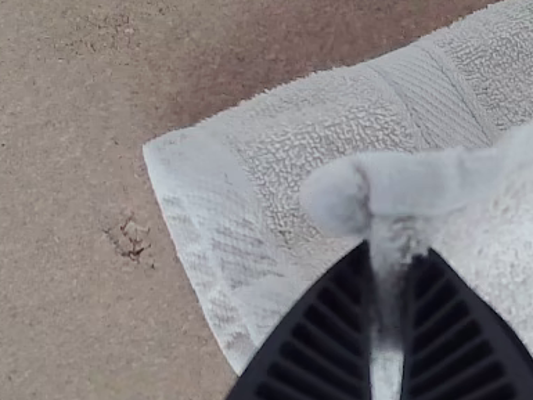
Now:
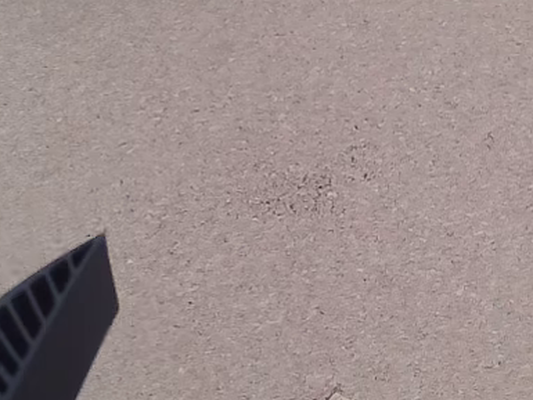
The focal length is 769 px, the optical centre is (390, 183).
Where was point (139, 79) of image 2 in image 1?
out of view
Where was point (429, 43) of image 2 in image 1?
out of view
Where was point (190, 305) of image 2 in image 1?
[3, 146]
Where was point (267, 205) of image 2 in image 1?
[72, 46]
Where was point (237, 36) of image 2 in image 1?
out of view
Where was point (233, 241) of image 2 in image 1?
[41, 82]
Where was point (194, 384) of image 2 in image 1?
[5, 221]
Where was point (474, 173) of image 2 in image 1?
[267, 0]
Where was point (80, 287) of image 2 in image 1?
on the gripper
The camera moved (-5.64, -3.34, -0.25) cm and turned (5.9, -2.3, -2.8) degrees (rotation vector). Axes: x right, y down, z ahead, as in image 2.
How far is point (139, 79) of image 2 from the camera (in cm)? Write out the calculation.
Same point in image 1: out of view, so can't triangulate
Depth: about 25.2 cm
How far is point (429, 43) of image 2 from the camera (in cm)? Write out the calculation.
Same point in image 1: out of view, so can't triangulate
Depth: about 26.6 cm
